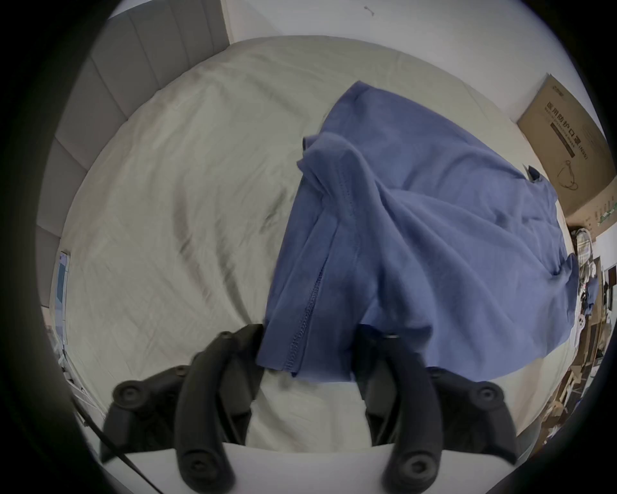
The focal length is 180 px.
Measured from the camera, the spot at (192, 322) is 104 millimetres away.
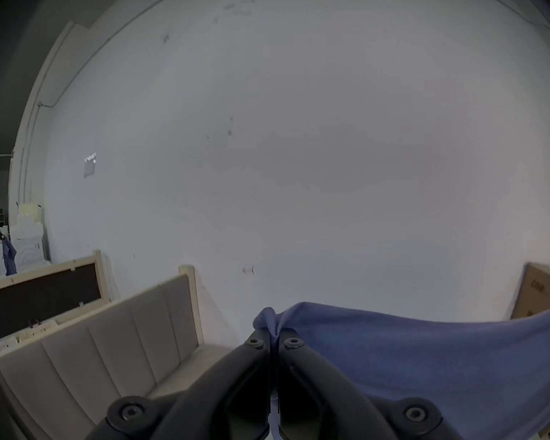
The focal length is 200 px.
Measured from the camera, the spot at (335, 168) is 646 millimetres away.
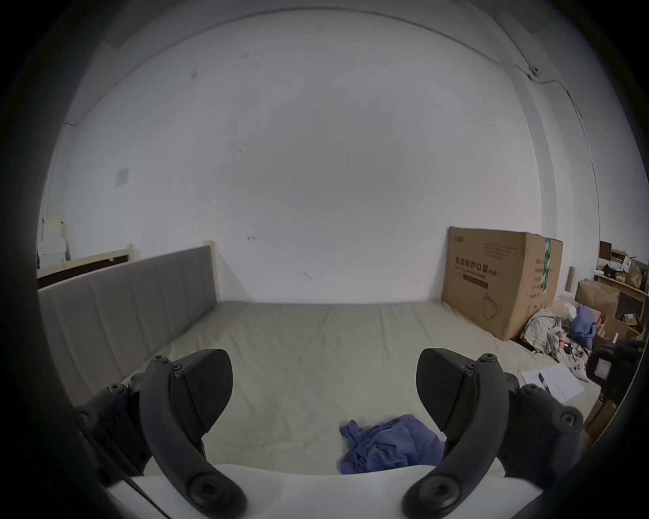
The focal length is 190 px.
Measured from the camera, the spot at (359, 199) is 1052 millimetres away.
